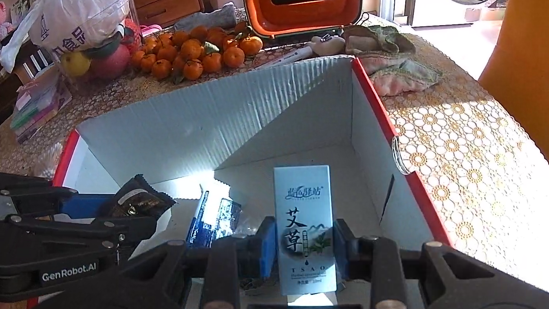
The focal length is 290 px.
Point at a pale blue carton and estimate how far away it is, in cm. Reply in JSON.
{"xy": [304, 221], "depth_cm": 13.7}
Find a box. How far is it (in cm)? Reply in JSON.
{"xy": [218, 127], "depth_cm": 26.5}
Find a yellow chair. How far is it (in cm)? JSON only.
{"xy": [548, 84], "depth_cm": 36.5}
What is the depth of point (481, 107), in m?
0.341
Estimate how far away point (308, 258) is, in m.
0.133
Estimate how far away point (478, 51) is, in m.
1.425
